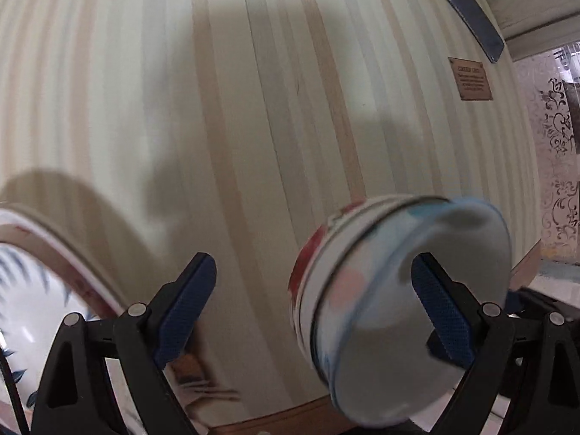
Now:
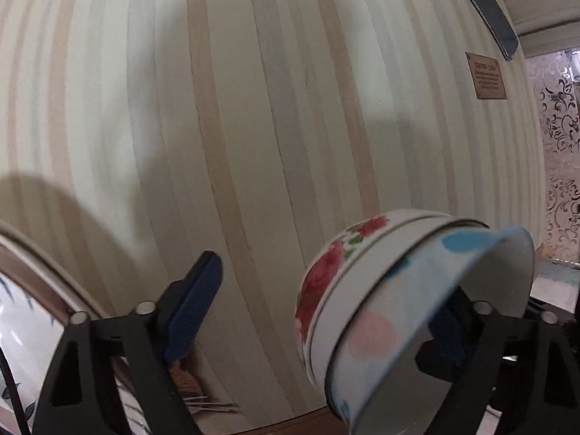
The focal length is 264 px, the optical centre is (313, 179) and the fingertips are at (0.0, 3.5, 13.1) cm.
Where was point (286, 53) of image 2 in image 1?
[279, 65]
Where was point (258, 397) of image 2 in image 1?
[258, 385]
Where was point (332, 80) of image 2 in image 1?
[320, 88]
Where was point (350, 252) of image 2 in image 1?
[332, 227]
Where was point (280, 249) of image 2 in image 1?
[277, 236]
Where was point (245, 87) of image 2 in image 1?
[245, 96]
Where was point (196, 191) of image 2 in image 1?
[202, 185]
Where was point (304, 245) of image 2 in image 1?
[298, 234]
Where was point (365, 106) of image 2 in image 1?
[350, 109]
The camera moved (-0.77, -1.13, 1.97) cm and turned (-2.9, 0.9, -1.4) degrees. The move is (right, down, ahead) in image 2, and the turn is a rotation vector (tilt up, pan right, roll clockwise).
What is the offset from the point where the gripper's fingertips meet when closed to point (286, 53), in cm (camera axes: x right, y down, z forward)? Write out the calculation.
In image 1: (279, 65)
Lens distortion: small
Corrected for the turn = (279, 65) rotated by (2.9, -0.9, 1.4) degrees = (277, 48)
Shift in x = 277 − 286 = -9 px, too small to triangulate
Estimated depth ≈ 13.7 cm
Right of the camera ≈ -1.5 cm
Down from the camera ≈ -7.2 cm
Offset = (right, down, depth) − fingertips = (-1.5, -7.2, 13.7) − (0.0, 3.5, 13.1) = (-1.5, -10.7, 0.6) cm
Is that point where the fingertips would close? no
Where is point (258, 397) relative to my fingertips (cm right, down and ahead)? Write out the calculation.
In image 1: (258, 385)
Lens distortion: too large to triangulate
Estimated depth ≈ 13.6 cm
Right of the camera ≈ -3.9 cm
Down from the camera ≈ 15.4 cm
Offset = (right, down, depth) − fingertips = (-3.9, 15.4, 13.6) − (0.0, 3.5, 13.1) = (-3.9, 11.9, 0.5) cm
Is that point where the fingertips would close? no
